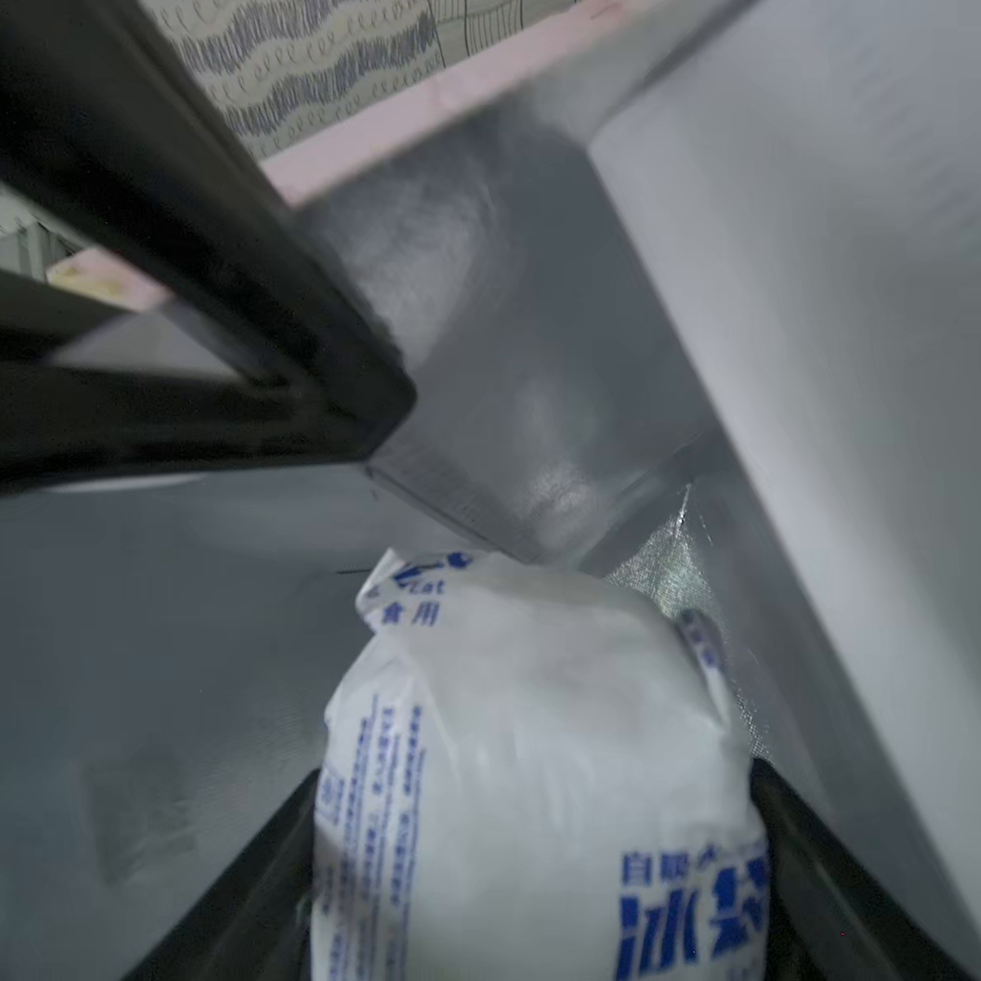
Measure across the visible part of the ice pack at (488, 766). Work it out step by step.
Real size ≈ 5.6 cm
Endpoints: (322, 766), (751, 766)
Size in pixels = 751 − 322 = 429 px
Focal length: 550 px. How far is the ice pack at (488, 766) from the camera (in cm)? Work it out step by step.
Distance from the camera = focal length × real size ÷ size in pixels = 550 × 5.6 ÷ 429 = 7.2 cm
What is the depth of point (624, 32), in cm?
7.1
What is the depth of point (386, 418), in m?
0.081
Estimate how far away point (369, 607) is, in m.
0.084
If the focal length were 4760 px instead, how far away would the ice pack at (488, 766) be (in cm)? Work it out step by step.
Distance from the camera = focal length × real size ÷ size in pixels = 4760 × 5.6 ÷ 429 = 62.1 cm
